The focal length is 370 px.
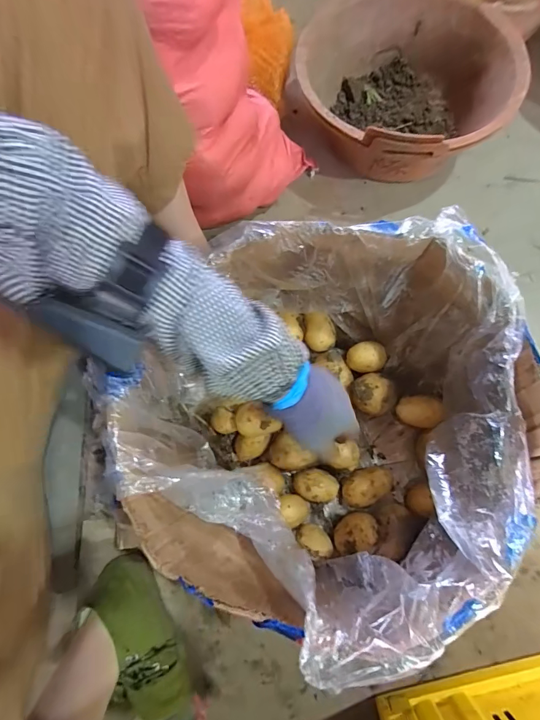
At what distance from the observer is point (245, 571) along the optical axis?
0.404 m

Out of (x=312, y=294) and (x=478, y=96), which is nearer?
(x=312, y=294)

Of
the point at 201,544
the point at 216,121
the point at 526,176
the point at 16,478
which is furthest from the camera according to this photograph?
the point at 526,176

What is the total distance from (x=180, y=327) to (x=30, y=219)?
10.8cm

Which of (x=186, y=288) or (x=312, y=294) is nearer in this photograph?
(x=186, y=288)

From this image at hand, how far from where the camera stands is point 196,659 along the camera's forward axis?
1.771 ft

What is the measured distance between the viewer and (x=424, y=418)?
545mm

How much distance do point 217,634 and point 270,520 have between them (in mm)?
264

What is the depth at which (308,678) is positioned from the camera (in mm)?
285

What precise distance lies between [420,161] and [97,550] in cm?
83.5

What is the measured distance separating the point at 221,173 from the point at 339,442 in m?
0.437

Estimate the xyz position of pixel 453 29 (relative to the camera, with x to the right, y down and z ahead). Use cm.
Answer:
(35.2, -62.4, 69.0)

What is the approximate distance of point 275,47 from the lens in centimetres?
68.9

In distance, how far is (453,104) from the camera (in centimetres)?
75.2

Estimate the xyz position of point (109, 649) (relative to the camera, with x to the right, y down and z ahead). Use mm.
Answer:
(-187, 343, 439)

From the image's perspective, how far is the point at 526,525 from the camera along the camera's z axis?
307 mm

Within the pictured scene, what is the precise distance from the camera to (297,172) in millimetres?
736

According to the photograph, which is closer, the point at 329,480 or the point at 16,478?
the point at 16,478

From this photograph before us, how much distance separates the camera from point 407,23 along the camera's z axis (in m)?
0.711

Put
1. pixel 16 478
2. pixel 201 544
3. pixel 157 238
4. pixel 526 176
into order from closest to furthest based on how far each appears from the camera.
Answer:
pixel 157 238 < pixel 16 478 < pixel 201 544 < pixel 526 176

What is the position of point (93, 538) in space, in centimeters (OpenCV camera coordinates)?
(-27.4, 28.2, 59.3)

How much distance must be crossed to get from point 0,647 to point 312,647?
0.828 feet

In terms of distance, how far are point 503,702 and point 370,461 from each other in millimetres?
341
